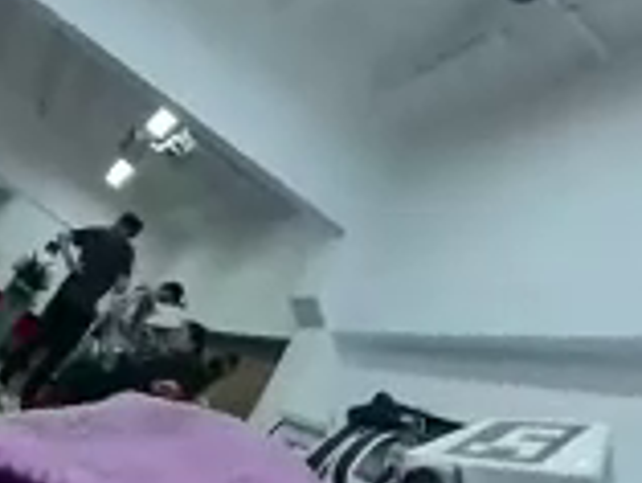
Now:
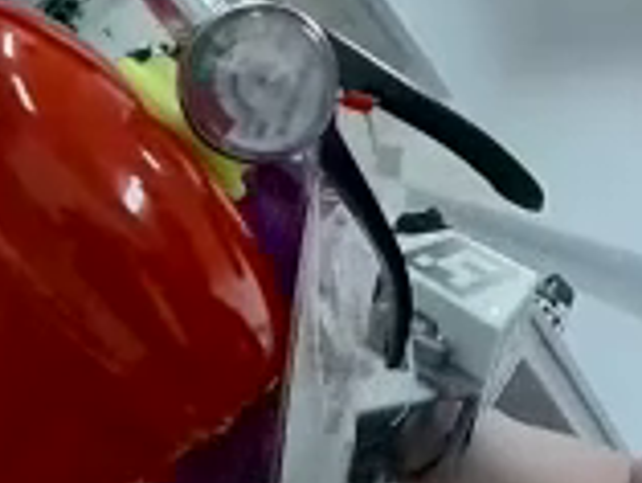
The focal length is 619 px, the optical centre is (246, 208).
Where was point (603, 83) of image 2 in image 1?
[480, 177]
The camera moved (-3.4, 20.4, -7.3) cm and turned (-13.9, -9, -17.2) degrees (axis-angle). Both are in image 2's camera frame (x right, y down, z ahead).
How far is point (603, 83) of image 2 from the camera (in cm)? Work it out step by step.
In image 1: (480, 177)
Lens distortion: too large to triangulate
Depth by eye: about 299.2 cm
